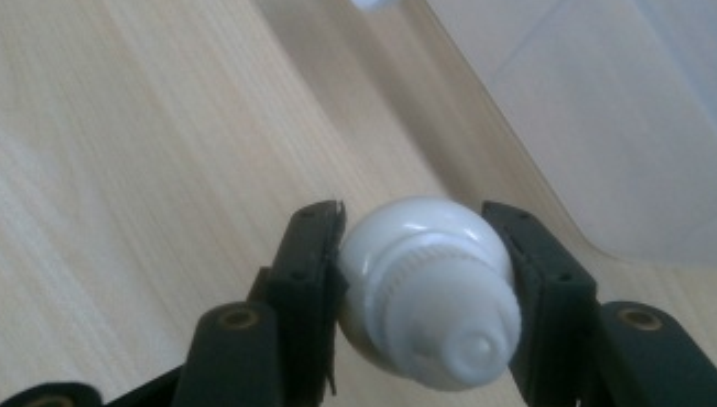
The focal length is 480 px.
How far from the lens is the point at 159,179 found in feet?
0.568

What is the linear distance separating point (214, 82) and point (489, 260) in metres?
0.134

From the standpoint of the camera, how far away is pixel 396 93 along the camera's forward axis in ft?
0.588

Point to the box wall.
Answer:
[671,86]

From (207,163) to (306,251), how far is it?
0.104 metres

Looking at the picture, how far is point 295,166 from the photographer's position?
17.6 centimetres

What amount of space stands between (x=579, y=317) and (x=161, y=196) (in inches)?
5.75

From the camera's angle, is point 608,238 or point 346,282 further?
point 608,238

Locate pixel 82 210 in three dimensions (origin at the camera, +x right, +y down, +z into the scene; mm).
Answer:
(-98, 2, 171)

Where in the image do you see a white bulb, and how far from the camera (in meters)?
(427, 287), 0.069 meters

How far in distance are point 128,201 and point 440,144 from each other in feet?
0.378

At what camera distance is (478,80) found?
181 mm

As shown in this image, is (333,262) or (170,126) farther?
(170,126)

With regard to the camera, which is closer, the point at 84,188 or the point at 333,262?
the point at 333,262

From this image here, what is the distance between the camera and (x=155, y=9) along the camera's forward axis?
0.178 m

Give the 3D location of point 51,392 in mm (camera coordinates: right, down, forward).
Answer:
(-37, 23, 58)

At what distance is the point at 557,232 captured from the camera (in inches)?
7.03

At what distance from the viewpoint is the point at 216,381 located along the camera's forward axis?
2.23 inches

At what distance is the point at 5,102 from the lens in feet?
0.568
